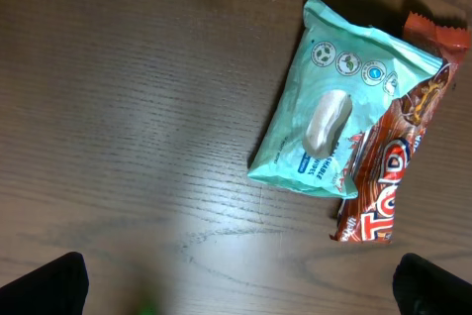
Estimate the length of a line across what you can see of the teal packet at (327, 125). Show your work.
Physical size ≈ 11.3 cm
Opposite edges: (296, 190), (375, 29)
Apparent size = √((375 - 296)² + (190 - 29)²) = 179 px
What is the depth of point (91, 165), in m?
0.246
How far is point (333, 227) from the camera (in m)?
0.282
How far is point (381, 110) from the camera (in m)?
0.189
